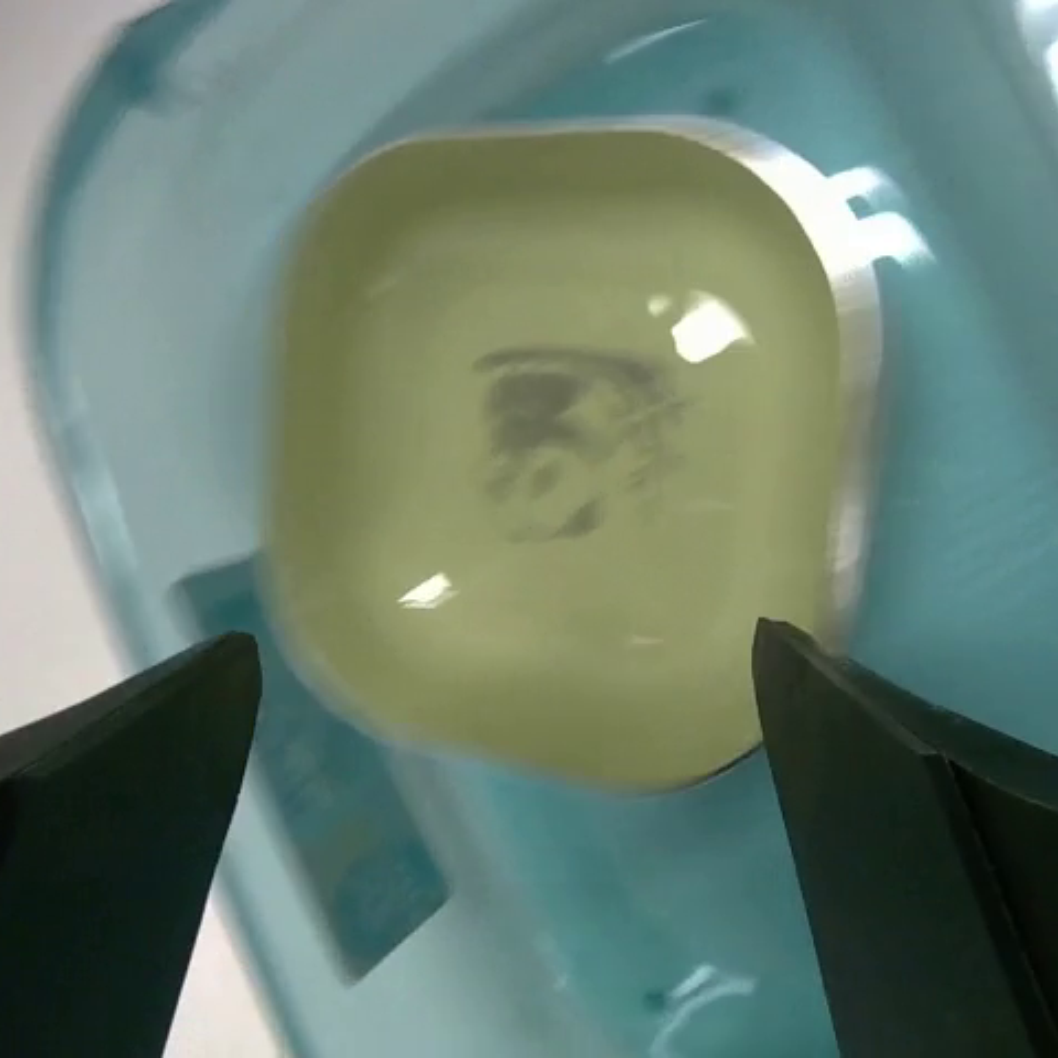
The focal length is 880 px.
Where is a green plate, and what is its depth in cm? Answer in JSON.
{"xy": [578, 358], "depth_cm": 21.7}
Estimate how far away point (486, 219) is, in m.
0.21
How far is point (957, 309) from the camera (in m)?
0.21
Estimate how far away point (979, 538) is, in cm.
21.4
